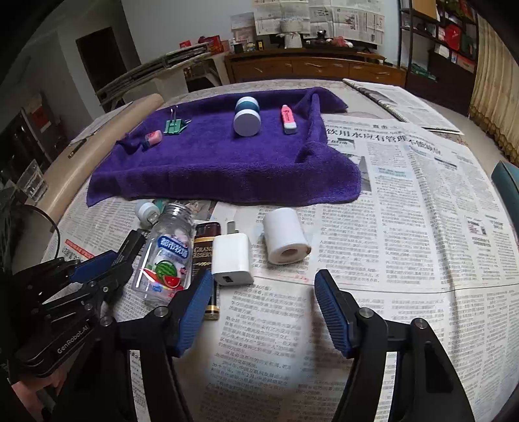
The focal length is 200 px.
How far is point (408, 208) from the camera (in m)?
0.156
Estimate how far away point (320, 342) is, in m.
0.109
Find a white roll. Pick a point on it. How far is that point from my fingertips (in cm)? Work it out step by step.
Where the fingertips would meet: pixel (265, 276), depth ≈ 12.9 cm
White roll: pixel (285, 235), depth ≈ 13.0 cm
Forward = object depth − fingertip depth = 13.0 − 12.9 = 0.1 cm
Right of the fingertips ≈ 1.4 cm
Down from the fingertips ≈ -2.7 cm
Total distance = √(forward² + right² + down²) = √(0.1² + 1.4² + (-2.7)²) = 3.0 cm
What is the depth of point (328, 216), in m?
0.166
